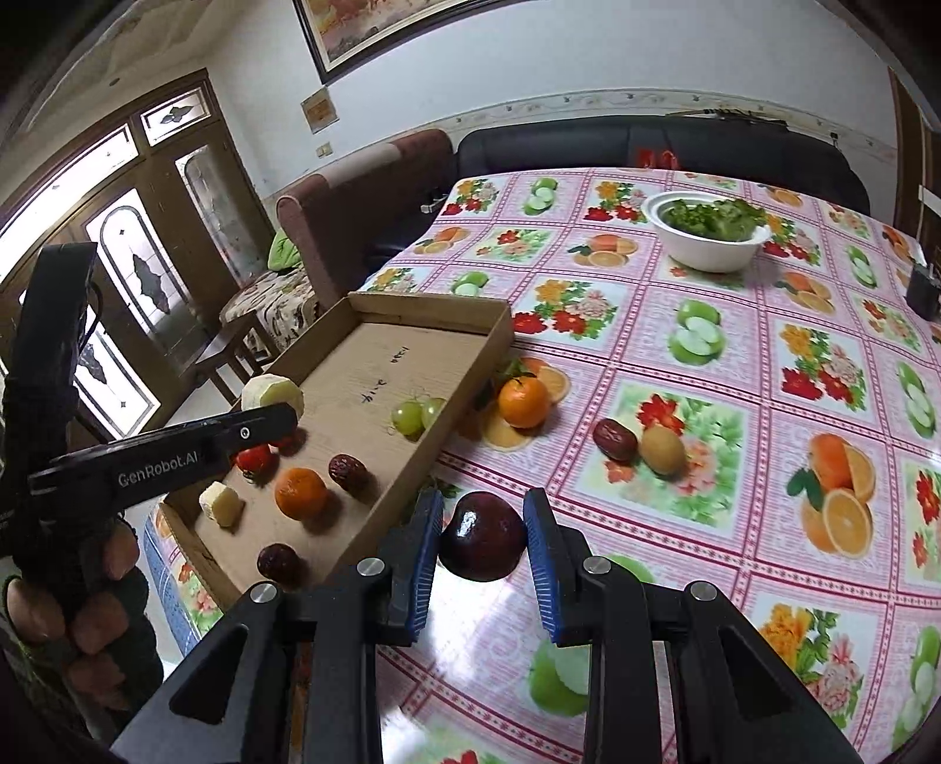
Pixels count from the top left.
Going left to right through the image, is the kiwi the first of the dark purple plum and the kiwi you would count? no
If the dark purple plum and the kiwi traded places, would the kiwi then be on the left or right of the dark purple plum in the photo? left
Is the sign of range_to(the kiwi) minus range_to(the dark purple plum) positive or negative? positive
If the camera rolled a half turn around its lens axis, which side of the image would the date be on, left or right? left
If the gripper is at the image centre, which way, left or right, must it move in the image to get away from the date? left
